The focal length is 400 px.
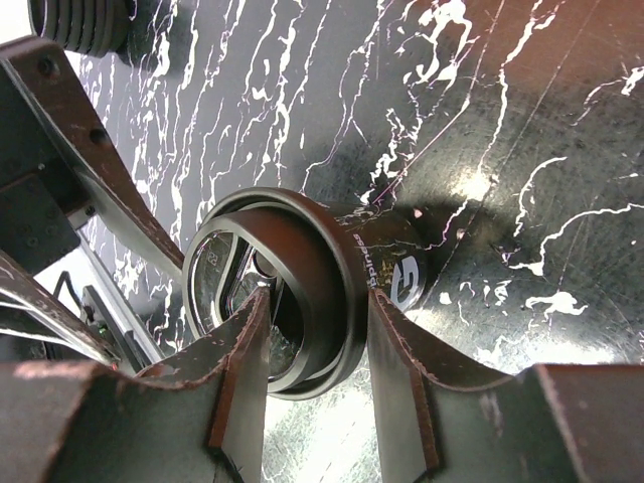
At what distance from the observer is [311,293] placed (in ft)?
0.429

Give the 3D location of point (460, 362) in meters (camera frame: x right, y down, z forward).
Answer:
(0.027, 0.024, 0.079)

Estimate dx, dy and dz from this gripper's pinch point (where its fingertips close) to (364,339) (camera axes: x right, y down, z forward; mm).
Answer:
(16, 14, -8)

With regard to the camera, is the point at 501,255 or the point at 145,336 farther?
the point at 145,336

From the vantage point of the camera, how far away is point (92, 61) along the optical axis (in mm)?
519

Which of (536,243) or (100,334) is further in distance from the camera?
(100,334)

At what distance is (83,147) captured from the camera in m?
0.174

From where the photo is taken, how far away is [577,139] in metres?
0.168

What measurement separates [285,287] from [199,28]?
31.0 centimetres

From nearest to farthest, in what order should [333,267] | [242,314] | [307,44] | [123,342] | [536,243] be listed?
[242,314], [333,267], [536,243], [307,44], [123,342]

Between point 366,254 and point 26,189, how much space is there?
6.43 inches

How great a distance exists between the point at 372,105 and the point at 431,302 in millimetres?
120

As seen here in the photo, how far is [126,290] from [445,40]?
0.462 meters

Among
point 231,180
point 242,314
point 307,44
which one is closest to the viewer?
point 242,314

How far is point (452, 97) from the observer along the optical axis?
202 mm

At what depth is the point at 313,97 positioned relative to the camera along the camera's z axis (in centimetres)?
26.5

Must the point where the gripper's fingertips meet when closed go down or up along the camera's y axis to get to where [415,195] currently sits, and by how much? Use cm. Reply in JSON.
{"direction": "up", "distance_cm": 4.7}

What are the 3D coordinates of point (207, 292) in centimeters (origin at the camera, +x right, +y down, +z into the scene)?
(-5.0, 2.0, 16.6)

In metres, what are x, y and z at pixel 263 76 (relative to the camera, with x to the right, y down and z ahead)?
(-0.047, -0.127, 0.296)

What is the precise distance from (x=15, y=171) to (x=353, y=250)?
16.0 cm

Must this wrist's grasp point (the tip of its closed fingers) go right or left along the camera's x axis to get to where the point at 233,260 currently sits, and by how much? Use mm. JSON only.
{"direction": "left", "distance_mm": 34}

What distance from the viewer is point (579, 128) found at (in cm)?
16.7

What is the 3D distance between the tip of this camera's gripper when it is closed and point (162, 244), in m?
0.085

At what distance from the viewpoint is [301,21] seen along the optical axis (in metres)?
0.267

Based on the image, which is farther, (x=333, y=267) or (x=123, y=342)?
(x=123, y=342)

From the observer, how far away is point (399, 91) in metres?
0.222

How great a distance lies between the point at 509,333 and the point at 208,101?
30.1 centimetres
